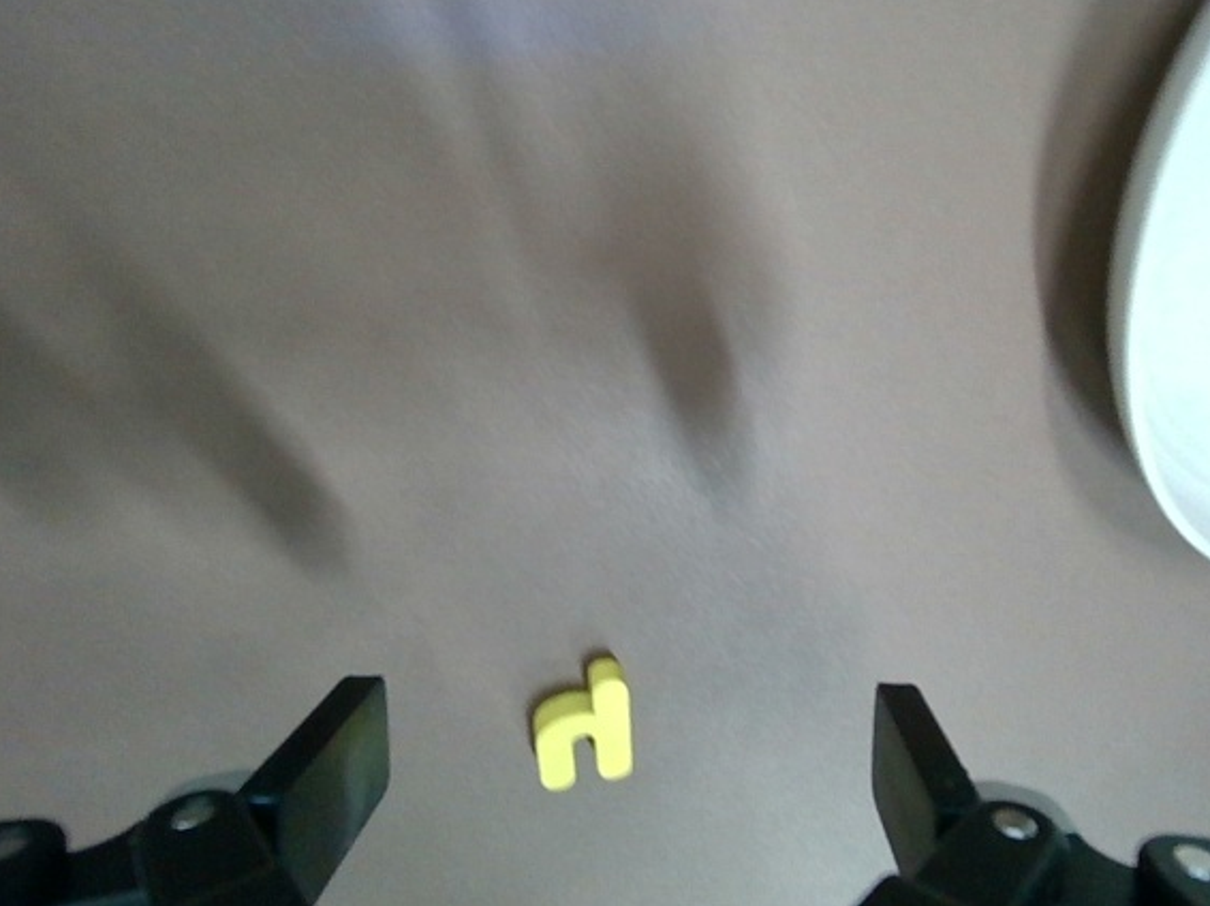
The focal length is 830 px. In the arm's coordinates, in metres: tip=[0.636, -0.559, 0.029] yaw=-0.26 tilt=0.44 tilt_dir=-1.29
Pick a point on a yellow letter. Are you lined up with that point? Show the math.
Yellow letter: at (595, 710)
Going straight down, the gripper lands at: (603, 605)
Gap right in the picture ≈ -0.005 m
Gap up in the picture ≈ -0.024 m
Picture right, in the arm's axes = (cos(yaw), sin(yaw)) = (cos(-0.26), sin(-0.26)) = (0.966, -0.257)
Picture up, in the arm's axes = (-sin(yaw), cos(yaw)) = (0.257, 0.966)
Move = gap right · picture right + gap up · picture up = -0.005 · (0.966, -0.257) + (-0.024) · (0.257, 0.966) = (-0.011, -0.022) m
Target = tip + move = (0.636, -0.559) + (-0.011, -0.022) = (0.625, -0.581) m
Distance to move = √((-0.011)² + (-0.022)²) = 0.025 m
Lined up (within 0.02 m)? 0.025 ≥ 0.02, so no
